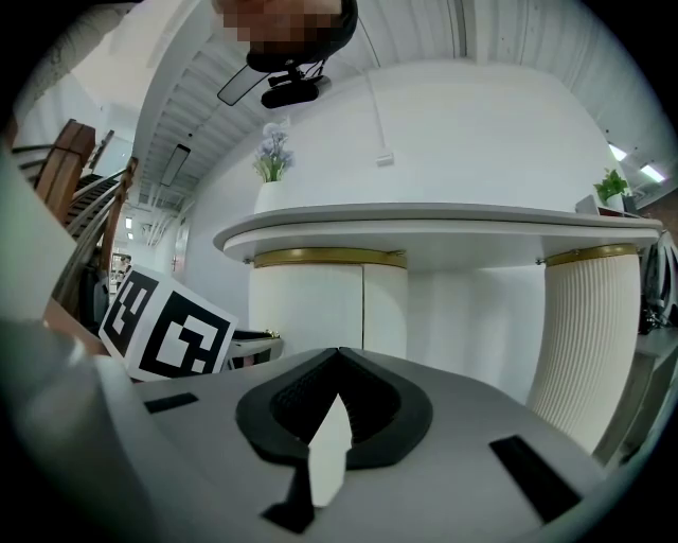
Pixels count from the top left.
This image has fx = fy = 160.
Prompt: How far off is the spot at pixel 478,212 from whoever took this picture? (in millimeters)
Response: About 137mm

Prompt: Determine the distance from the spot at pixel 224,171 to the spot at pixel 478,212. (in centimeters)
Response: About 264.0cm

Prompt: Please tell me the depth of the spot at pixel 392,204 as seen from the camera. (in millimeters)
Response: About 156mm

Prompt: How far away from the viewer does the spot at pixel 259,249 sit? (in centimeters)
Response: About 25.2cm

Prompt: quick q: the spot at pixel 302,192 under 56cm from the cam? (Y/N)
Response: N

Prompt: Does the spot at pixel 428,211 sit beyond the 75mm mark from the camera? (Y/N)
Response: Y

